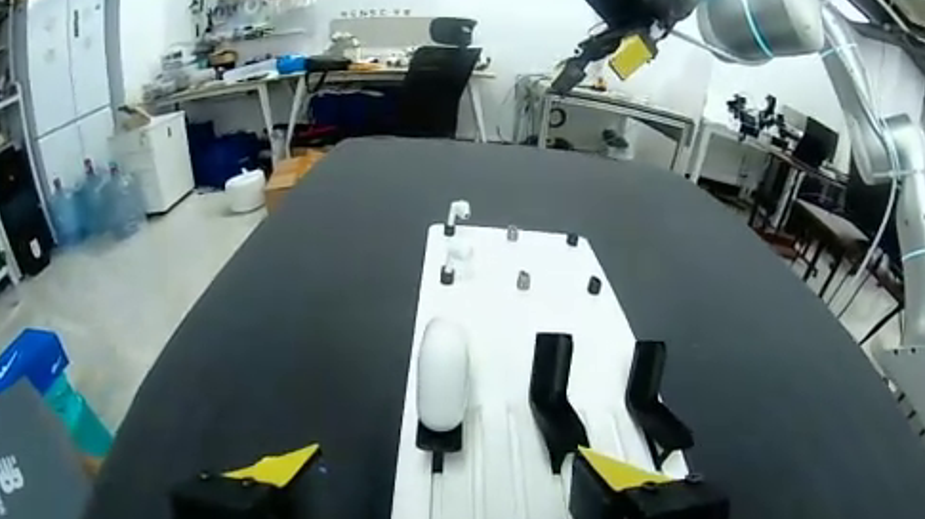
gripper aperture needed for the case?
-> 0.9 inches.
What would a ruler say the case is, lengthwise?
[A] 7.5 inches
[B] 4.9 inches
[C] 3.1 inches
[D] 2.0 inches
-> [D] 2.0 inches
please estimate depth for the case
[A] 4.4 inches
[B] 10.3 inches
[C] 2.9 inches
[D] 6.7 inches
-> [D] 6.7 inches
